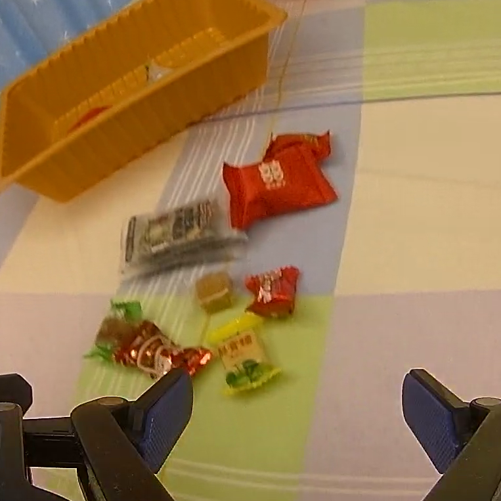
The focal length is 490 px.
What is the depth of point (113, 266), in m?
0.332
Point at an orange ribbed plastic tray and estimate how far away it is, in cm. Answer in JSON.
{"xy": [201, 27], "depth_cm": 49.9}
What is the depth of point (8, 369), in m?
0.299
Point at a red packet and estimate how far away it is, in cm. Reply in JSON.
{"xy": [282, 184], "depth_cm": 30.1}
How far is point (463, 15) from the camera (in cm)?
41.3
